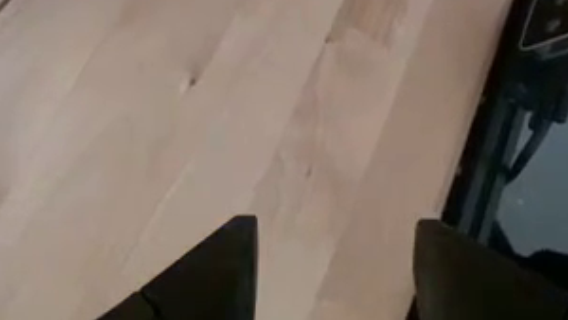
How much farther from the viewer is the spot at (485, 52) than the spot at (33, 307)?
approximately 10.9 centimeters
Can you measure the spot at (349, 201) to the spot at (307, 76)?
approximately 6.7 centimeters
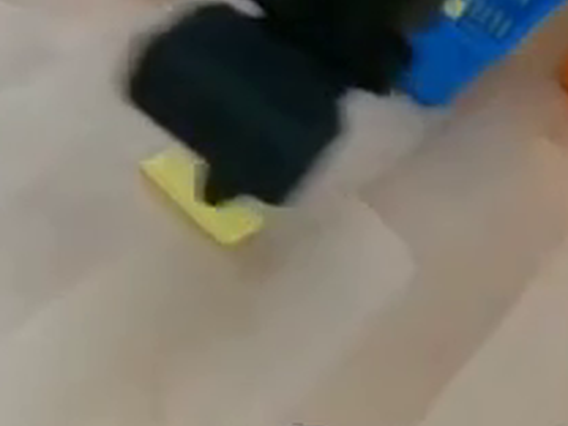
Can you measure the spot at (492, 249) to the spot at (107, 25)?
approximately 22.5 centimeters
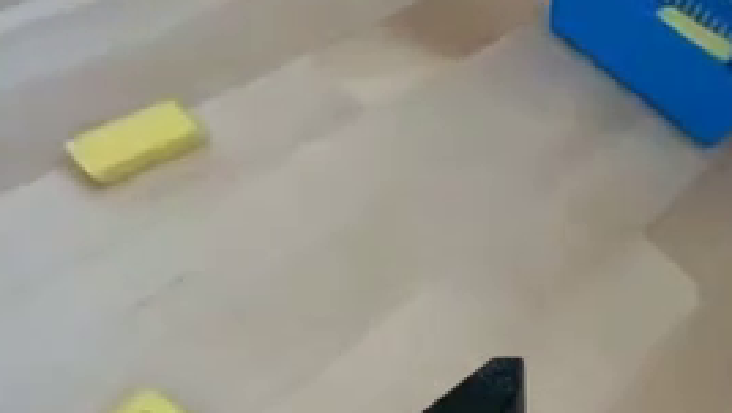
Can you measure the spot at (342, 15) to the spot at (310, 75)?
approximately 5.5 centimeters
